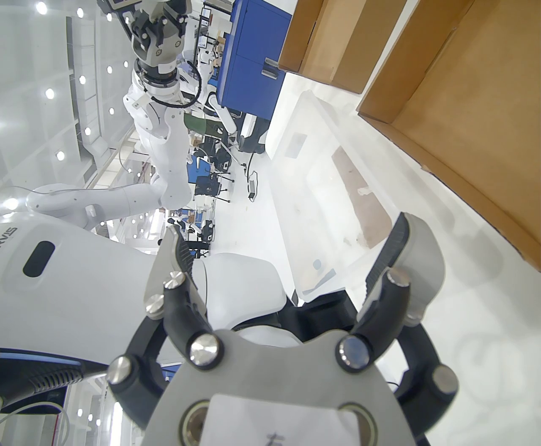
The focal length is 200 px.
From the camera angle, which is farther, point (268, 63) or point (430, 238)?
point (268, 63)

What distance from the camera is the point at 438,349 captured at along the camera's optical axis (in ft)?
0.711

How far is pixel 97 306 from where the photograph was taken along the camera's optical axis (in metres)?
0.298

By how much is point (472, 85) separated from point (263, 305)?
0.490 meters

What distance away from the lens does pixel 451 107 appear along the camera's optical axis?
8.83 inches

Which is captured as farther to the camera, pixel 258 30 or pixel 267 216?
pixel 267 216

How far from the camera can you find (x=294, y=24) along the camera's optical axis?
505mm

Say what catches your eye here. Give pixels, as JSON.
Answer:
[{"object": "clear plastic tray", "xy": [295, 126]}]

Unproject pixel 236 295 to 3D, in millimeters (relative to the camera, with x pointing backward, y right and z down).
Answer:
(-433, -90, 175)

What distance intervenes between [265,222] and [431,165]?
2.253 m

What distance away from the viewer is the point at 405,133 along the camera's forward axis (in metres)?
0.271

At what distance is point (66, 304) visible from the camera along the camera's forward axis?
0.881 feet

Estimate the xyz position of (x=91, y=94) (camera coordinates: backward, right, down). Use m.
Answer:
(-4.328, -4.441, -2.806)

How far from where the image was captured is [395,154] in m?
0.289

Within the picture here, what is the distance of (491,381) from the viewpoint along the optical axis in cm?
17.1

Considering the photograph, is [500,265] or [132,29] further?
[132,29]

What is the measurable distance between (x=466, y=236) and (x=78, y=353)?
523 millimetres

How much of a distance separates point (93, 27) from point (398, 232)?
6.965 m
